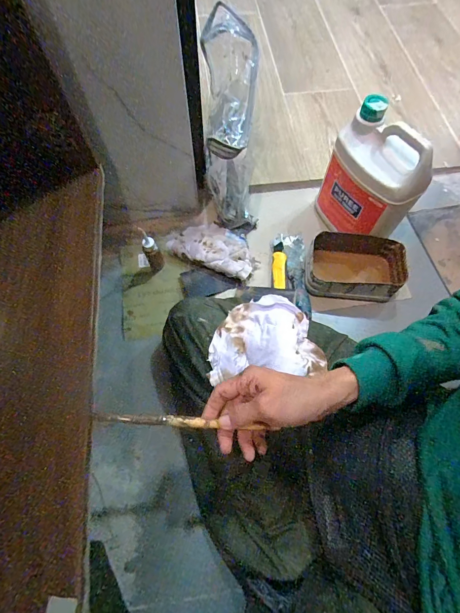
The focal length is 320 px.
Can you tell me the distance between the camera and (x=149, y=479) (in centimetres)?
53.1

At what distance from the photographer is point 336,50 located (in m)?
0.985

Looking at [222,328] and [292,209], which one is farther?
[292,209]

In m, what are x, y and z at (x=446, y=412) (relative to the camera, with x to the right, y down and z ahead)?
(0.221, 0.108, 0.322)

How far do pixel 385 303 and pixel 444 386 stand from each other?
13.70 inches

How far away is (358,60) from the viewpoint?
97.3 centimetres

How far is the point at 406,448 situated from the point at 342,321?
12.98 inches

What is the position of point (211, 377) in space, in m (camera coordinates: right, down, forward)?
(-0.027, 0.103, 0.459)

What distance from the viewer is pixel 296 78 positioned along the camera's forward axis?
1004 millimetres

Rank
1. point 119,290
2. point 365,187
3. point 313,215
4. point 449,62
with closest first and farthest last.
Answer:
1. point 365,187
2. point 119,290
3. point 313,215
4. point 449,62

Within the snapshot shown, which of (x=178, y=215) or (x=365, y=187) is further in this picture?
(x=178, y=215)

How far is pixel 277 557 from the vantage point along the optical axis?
1.371ft

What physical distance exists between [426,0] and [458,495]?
1.580m

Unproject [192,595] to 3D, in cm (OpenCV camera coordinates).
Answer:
(-5.4, 41.8, 45.8)

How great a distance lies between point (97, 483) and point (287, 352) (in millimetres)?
386

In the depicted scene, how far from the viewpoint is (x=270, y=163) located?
0.792 metres

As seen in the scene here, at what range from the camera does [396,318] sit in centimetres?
63.3

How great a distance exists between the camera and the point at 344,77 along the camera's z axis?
965mm

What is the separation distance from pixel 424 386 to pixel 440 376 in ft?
0.061

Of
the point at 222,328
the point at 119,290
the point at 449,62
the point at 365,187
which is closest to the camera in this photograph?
the point at 222,328

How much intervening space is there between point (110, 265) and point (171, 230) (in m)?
0.156

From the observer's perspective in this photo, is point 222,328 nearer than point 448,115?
Yes

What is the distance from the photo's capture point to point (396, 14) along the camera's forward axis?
42.31 inches
